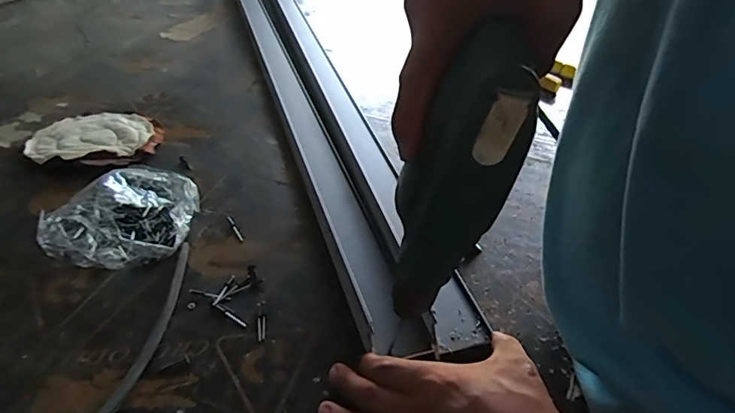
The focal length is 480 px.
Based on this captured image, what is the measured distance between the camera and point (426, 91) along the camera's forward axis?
236 mm

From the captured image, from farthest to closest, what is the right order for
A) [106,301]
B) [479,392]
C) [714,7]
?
1. [106,301]
2. [479,392]
3. [714,7]

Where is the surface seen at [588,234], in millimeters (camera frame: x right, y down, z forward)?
(135, 17, 295)

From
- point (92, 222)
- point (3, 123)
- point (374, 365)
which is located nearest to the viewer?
point (374, 365)

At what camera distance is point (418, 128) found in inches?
9.44

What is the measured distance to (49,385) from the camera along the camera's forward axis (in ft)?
1.147

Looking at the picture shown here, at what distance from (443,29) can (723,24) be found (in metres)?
0.110

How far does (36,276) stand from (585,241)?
0.460 metres

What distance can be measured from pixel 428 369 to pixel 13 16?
3.634 feet

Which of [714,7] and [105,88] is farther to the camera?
[105,88]

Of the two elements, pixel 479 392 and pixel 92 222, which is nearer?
pixel 479 392

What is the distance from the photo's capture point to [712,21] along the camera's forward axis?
178 millimetres

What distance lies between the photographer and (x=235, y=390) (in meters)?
0.354

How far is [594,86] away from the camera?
10.65 inches

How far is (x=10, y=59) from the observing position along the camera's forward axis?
822mm

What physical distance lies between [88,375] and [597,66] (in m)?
0.403

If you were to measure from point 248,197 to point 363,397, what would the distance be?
0.291 metres

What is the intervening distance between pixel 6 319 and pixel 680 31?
0.498 m

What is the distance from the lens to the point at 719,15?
175 mm

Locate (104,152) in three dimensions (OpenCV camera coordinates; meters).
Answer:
(-0.318, -0.066, 0.579)

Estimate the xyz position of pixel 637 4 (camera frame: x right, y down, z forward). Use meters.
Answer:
(0.129, -0.096, 0.229)

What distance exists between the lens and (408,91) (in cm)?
24.0

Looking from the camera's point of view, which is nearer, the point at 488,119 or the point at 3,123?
the point at 488,119
